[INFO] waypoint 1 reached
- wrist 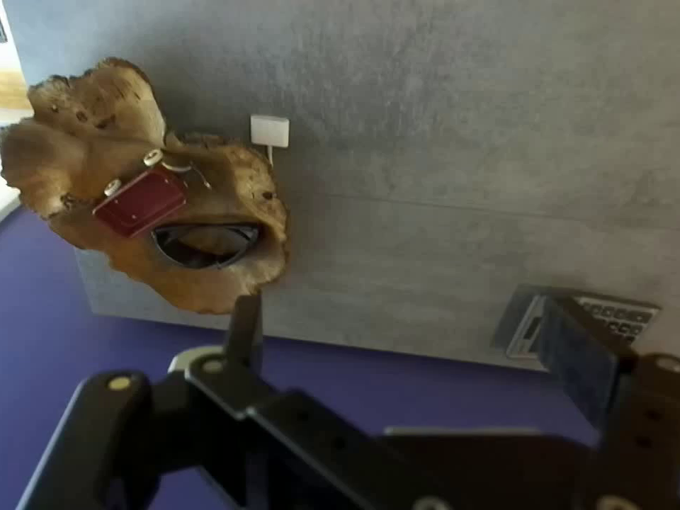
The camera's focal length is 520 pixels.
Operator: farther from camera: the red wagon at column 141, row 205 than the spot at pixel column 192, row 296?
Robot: Nope
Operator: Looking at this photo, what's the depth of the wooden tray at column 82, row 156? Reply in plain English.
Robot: Maybe 51.4 cm.
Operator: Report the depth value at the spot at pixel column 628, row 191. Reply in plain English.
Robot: Somewhere near 52.6 cm.
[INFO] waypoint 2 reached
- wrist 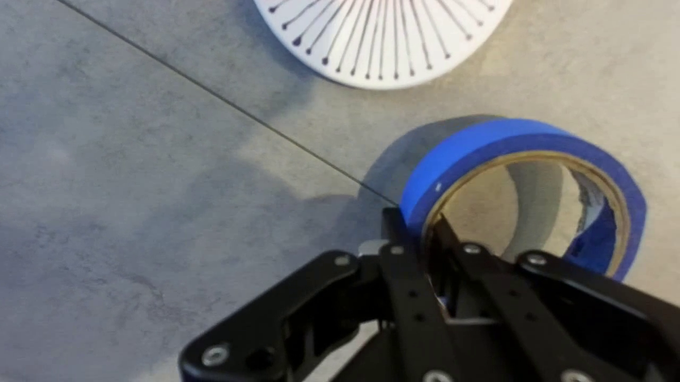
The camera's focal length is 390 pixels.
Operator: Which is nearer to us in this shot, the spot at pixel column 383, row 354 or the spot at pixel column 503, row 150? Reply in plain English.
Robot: Pretty sure it's the spot at pixel column 383, row 354.
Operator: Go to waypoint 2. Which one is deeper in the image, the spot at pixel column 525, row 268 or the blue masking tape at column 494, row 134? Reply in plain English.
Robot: The blue masking tape at column 494, row 134 lies farther out.
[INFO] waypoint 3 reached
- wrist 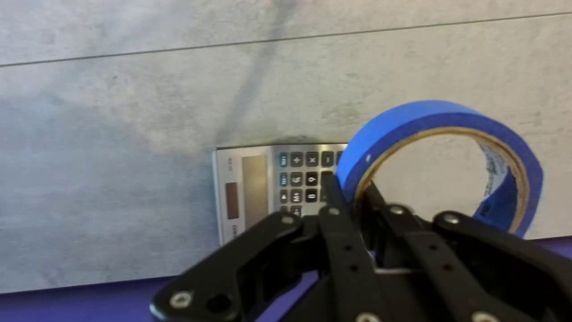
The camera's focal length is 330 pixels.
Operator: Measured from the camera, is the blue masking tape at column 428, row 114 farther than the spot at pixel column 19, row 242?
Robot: Nope
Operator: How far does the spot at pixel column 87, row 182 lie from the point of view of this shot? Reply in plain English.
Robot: About 31.1 cm from the camera.
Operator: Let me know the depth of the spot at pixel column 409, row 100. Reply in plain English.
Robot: It's about 29.6 cm away.
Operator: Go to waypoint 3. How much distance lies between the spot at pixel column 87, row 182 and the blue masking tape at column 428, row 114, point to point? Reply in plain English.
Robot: About 30.7 cm apart.
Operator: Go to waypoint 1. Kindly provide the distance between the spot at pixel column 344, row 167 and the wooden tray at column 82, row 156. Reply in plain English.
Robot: About 26.9 cm apart.
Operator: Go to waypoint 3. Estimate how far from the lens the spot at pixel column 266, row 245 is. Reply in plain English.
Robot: Roughly 10.5 cm.
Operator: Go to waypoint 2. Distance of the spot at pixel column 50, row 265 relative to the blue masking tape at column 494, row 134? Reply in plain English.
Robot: About 19.9 cm, straight-line.
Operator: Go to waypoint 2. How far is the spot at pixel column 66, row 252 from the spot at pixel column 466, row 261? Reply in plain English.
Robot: Somewhere around 17.3 cm.
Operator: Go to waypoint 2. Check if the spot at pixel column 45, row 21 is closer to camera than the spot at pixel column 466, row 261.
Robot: Nope
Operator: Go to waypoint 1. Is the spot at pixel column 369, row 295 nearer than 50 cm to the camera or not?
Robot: Nope
